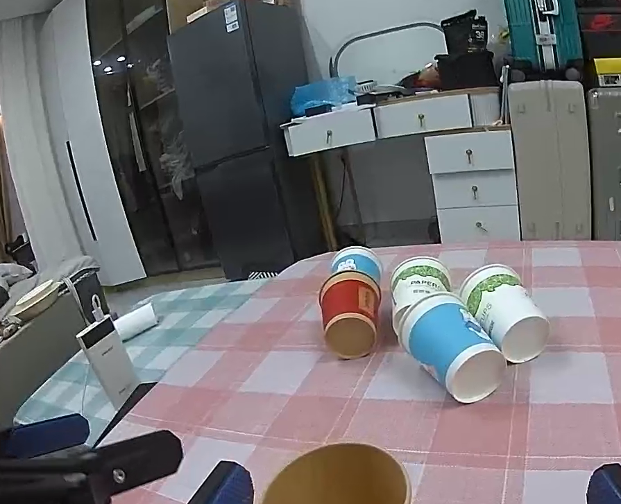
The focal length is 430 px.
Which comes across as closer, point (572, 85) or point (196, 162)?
point (572, 85)

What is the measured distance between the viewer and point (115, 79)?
2.454 metres

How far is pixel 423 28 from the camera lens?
1.885 metres

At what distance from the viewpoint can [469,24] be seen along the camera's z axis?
147.1cm

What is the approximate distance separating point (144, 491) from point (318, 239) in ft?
6.552

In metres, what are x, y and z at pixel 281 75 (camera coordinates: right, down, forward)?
(-0.192, -0.916, 2.073)

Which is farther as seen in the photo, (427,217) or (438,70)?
(427,217)

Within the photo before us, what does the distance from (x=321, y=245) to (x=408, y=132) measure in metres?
0.841

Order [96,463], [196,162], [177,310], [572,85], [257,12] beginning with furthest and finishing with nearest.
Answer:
[196,162] > [257,12] > [572,85] > [177,310] > [96,463]

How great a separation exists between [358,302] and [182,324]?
0.627 meters

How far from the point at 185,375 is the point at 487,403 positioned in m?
0.371

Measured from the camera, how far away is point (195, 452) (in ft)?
1.188

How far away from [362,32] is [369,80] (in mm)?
280

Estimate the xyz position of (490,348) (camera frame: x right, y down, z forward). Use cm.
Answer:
(13.8, 7.3, 30.1)

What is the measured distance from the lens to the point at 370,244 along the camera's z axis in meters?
2.352

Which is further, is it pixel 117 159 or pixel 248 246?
pixel 117 159

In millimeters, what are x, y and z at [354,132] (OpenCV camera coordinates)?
(163, -514, 1777)

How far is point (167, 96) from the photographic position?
2325 millimetres

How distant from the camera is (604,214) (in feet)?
4.526

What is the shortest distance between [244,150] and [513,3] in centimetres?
136.9

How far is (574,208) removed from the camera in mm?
1453

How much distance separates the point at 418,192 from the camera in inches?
87.34

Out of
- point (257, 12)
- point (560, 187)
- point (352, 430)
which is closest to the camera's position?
point (352, 430)
